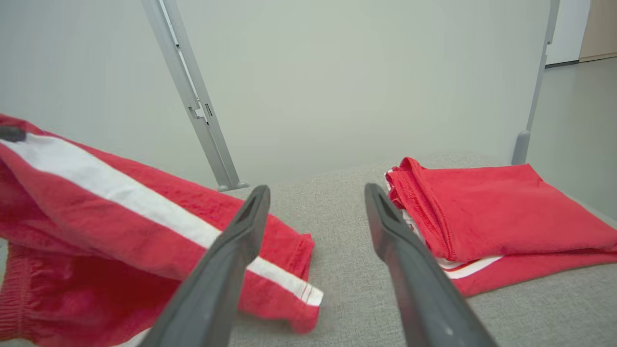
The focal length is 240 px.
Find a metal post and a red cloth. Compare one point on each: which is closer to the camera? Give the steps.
Metal post: pixel (181, 73), depth ≈ 64.3 cm
Red cloth: pixel (112, 225), depth ≈ 16.3 cm
Depths: 16.3 < 64.3
Closer: red cloth
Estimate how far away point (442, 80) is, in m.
0.670
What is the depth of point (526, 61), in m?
0.649
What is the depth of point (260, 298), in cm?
20.1
